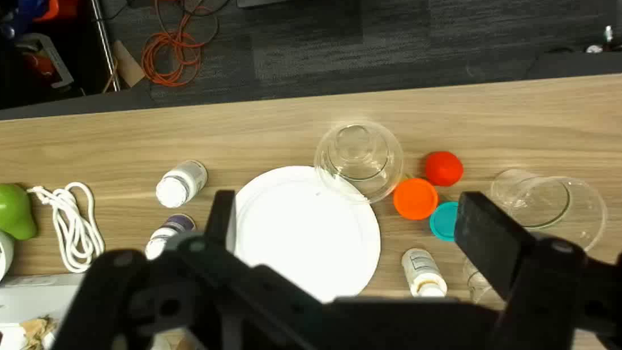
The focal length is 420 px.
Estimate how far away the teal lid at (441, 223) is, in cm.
54.5
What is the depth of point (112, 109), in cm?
130.4
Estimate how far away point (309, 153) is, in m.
0.569
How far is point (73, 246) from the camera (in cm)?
63.4
